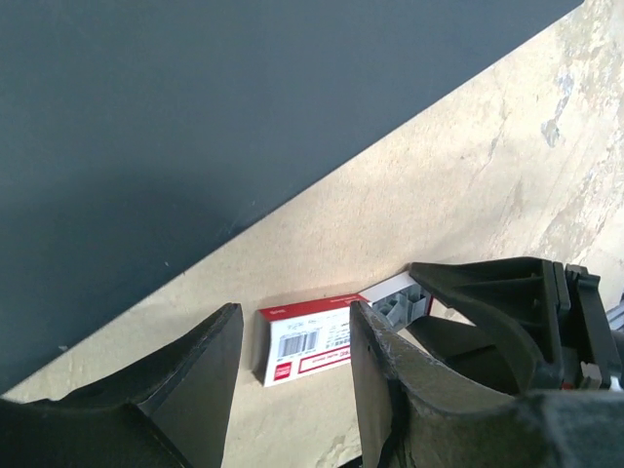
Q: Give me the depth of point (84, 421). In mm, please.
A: 46 mm
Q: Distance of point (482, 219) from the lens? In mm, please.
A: 318 mm
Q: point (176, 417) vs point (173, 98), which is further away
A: Point (173, 98)
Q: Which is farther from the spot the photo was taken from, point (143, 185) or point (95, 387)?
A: Point (143, 185)
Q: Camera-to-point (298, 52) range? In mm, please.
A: 137 mm
